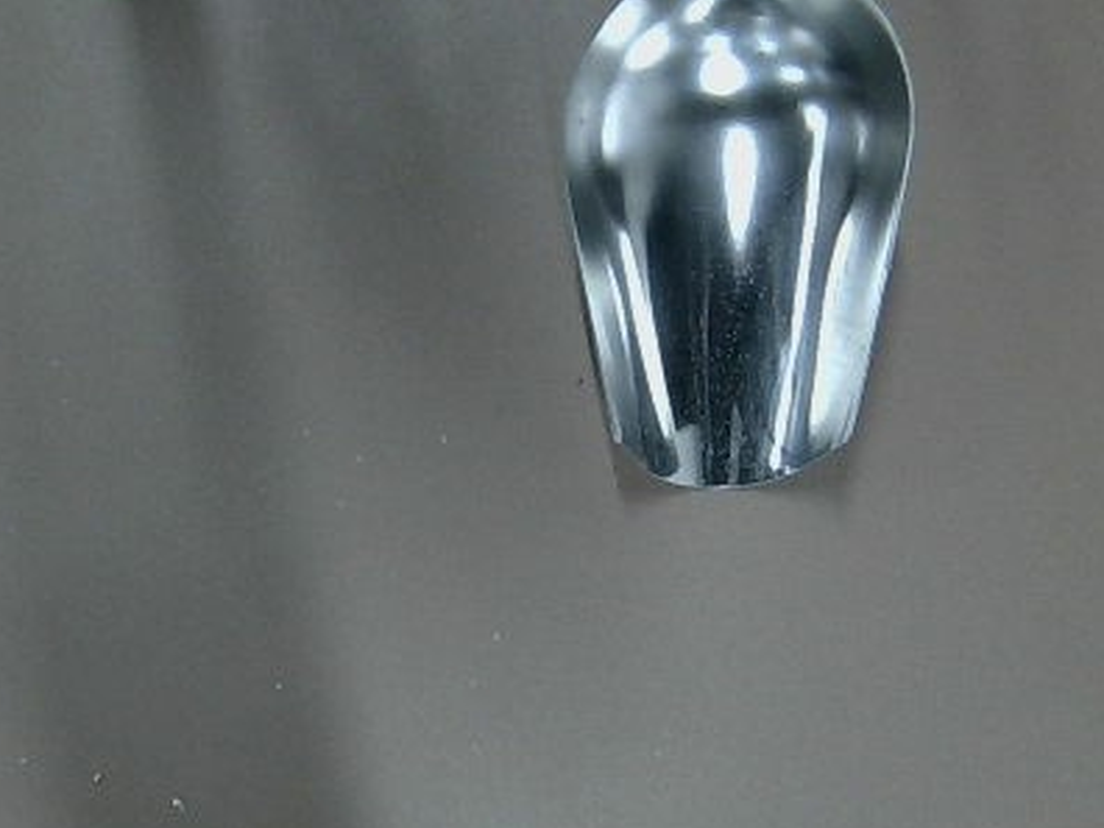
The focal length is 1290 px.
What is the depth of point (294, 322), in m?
0.41
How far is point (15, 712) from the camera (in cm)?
41.0
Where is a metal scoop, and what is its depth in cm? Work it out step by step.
Position in the image: (740, 96)
Edges: (570, 197), (901, 197)
Size in pixels = 901 − 570 = 331 px
True size ≈ 9.3 cm
Depth = focal length × true size / size in pixels = 1290 × 9.3 / 331 = 36.2 cm
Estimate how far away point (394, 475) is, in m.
0.40
